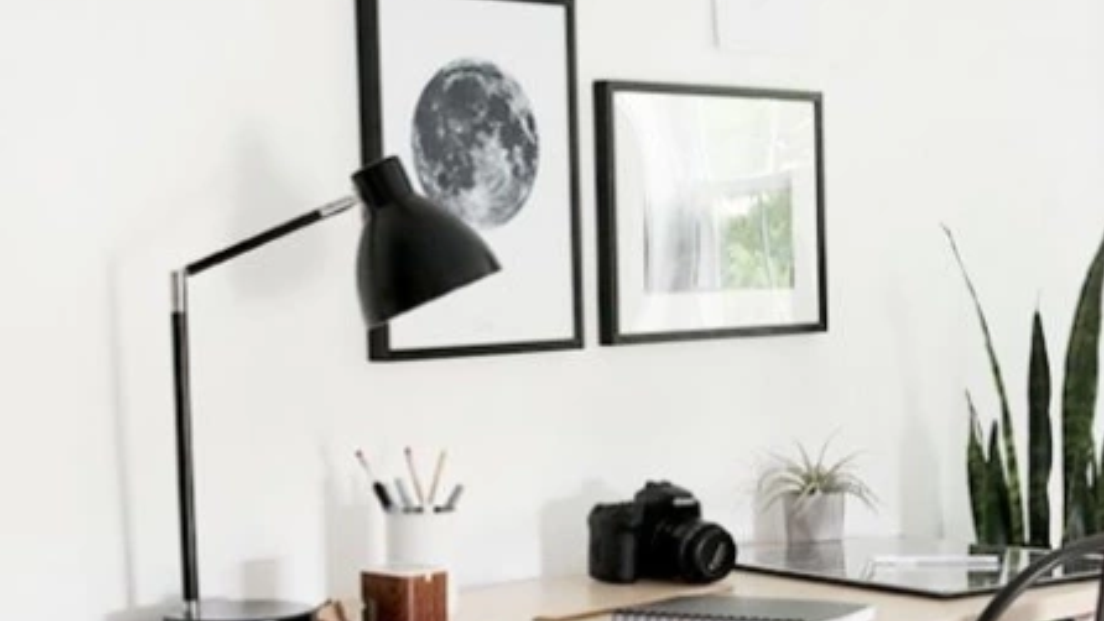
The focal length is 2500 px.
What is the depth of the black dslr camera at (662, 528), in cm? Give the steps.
Opposite edges: (588, 541), (735, 542)
Real size ≈ 18.9 cm
Size in pixels = √((735 − 588)² + (542 − 541)²) = 147 px
Depth = focal length × real size / size in pixels = 2500 × 18.9 / 147 = 321.4 cm
